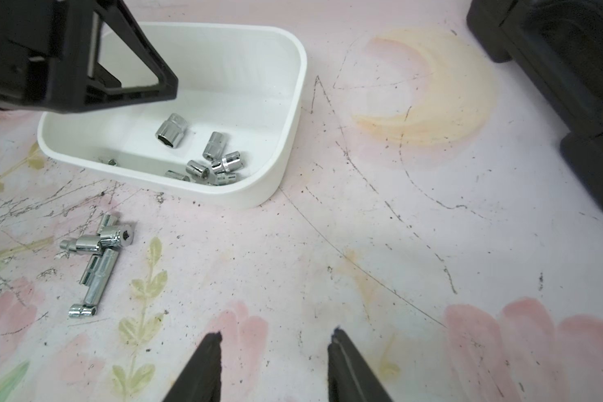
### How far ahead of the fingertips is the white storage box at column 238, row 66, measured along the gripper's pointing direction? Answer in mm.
265 mm.

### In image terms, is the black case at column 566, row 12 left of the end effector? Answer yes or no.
No.

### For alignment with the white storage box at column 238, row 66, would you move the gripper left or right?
Left.

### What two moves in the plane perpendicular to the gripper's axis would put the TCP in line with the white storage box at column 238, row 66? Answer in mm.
38 mm to the left, then 66 mm up.

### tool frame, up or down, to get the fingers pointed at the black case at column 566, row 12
Up.

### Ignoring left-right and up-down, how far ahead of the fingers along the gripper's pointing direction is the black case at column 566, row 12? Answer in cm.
20.2 cm.

